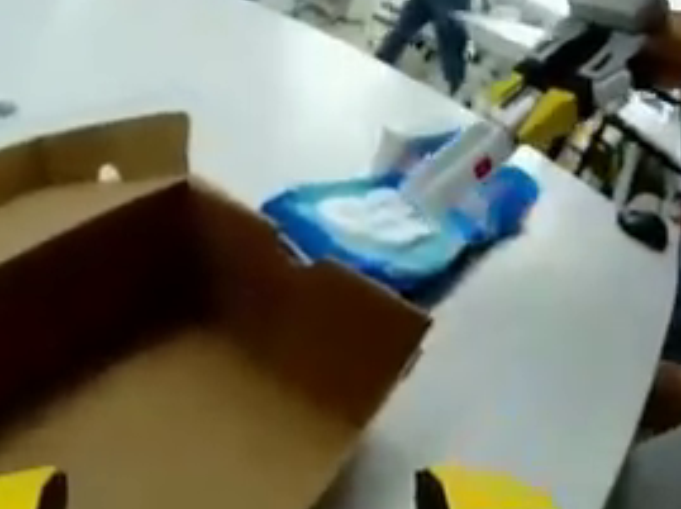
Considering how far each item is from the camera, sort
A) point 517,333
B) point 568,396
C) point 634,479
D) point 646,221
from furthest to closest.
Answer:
1. point 646,221
2. point 517,333
3. point 568,396
4. point 634,479

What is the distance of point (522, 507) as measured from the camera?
92 millimetres

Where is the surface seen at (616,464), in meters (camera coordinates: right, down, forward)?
(0.208, 0.151, 0.335)

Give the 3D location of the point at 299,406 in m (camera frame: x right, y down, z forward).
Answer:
(-0.021, 0.085, 0.291)

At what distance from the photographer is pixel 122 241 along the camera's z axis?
0.256 meters

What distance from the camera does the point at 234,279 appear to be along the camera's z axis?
29.1 cm

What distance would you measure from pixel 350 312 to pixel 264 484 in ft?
0.313

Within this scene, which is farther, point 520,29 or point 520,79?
point 520,29

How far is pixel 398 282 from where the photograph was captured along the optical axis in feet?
1.193

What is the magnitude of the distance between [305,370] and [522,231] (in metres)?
0.366

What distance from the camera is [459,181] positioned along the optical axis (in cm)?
33.8

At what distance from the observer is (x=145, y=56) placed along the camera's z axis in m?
0.652

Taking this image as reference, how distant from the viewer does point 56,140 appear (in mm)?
333

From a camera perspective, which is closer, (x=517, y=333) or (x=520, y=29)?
(x=517, y=333)

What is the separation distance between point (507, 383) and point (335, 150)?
318mm

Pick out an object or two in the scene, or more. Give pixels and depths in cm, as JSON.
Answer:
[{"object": "shoe box", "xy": [51, 370], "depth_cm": 24.6}]

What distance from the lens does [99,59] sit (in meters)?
0.606

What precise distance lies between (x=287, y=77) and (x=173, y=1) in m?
0.409
